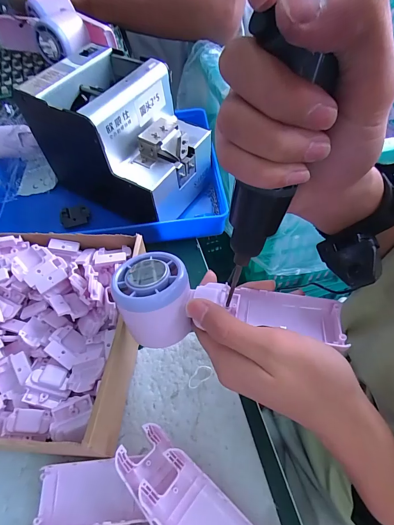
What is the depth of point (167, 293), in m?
0.210
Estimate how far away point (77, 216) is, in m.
0.404
